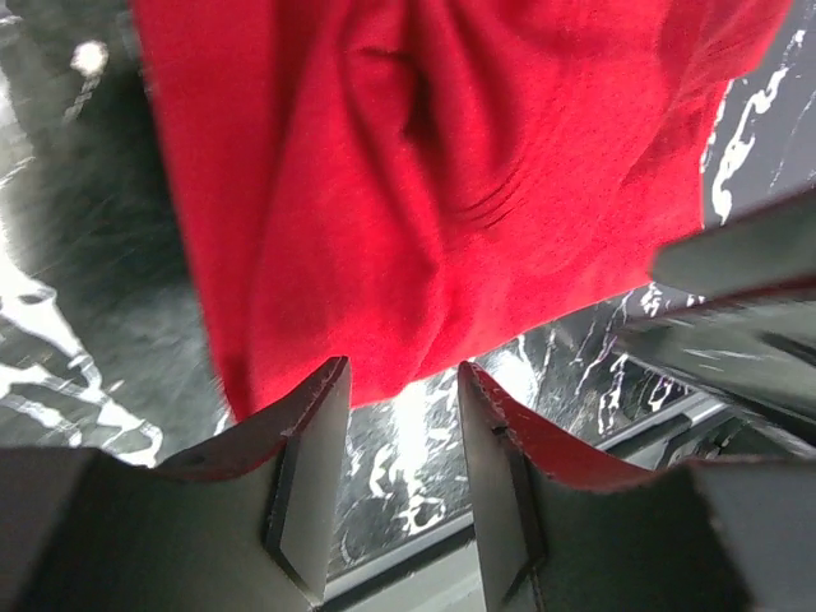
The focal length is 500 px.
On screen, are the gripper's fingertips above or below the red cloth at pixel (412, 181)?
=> Below
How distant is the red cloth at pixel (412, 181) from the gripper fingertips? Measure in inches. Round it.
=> Around 2 inches
